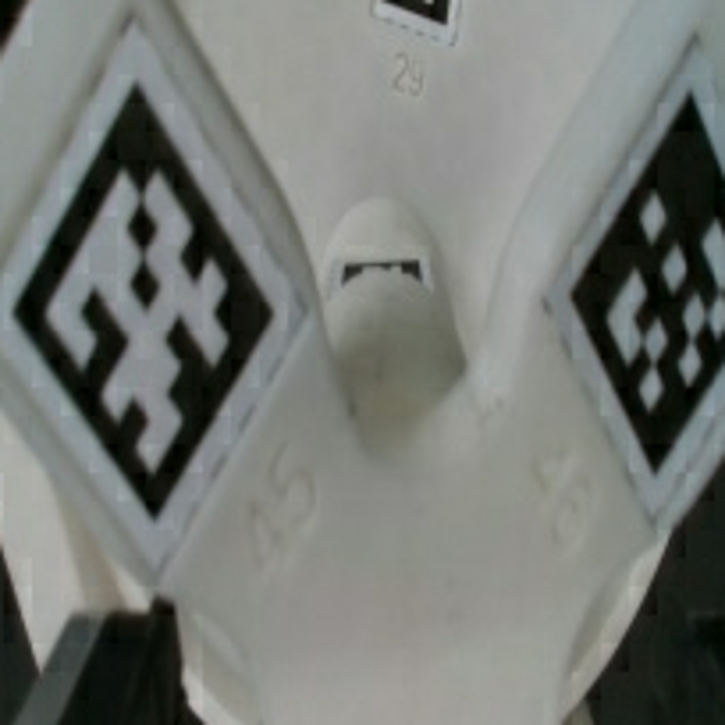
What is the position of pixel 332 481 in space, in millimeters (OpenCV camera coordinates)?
(-4, 8, 67)

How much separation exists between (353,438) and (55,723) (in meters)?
0.039

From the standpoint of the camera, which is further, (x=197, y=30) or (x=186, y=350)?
(x=197, y=30)

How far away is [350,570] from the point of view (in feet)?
0.226

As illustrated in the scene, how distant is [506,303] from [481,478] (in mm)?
13

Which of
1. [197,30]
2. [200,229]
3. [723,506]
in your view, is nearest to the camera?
[200,229]

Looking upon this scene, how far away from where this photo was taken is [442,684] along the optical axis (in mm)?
73

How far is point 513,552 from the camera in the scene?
7.2cm

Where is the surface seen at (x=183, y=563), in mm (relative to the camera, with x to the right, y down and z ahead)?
(-21, 13, 66)

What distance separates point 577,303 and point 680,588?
169mm

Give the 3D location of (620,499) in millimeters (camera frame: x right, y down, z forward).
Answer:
(34, 10, 73)

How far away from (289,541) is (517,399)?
1.16 inches

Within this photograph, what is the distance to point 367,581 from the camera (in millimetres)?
69

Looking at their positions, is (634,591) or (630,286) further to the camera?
(634,591)

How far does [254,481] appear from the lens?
65 mm

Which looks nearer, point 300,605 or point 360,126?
point 300,605

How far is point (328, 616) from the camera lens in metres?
0.069

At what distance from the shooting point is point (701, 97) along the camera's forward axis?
0.067m

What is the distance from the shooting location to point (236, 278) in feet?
0.203

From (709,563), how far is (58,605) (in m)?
0.220

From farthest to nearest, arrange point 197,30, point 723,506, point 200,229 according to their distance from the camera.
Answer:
point 723,506 > point 197,30 > point 200,229

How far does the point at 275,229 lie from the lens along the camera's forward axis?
0.202 feet
